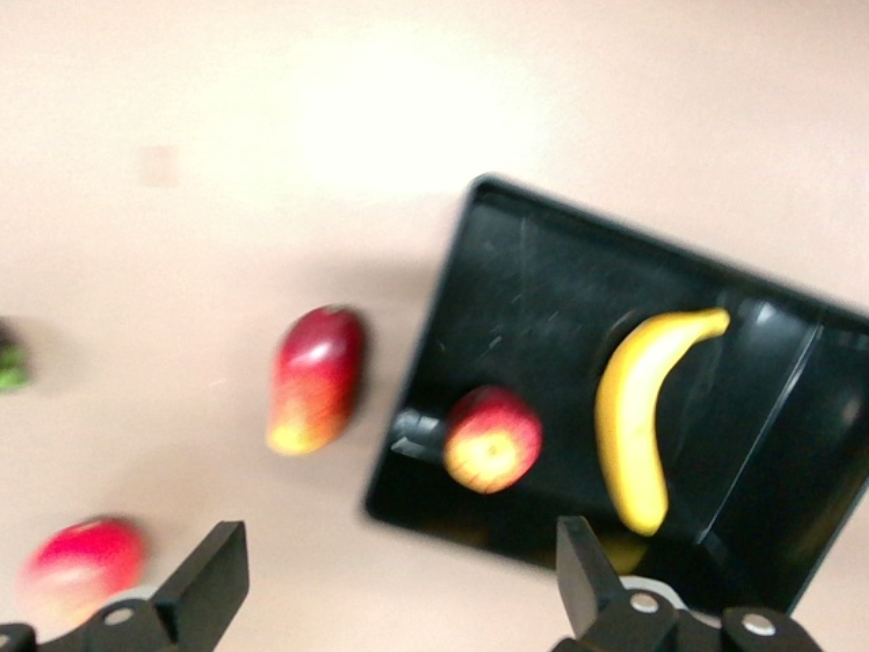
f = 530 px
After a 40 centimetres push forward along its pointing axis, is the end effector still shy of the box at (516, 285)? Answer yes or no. no
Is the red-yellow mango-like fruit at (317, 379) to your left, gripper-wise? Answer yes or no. yes
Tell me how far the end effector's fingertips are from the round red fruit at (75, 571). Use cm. ~39.1 centimetres
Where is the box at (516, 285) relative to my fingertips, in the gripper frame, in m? right by 0.070 metres, then up by 0.076 metres, then forward by 0.253 metres
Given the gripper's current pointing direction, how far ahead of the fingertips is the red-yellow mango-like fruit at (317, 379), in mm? ~211 millimetres
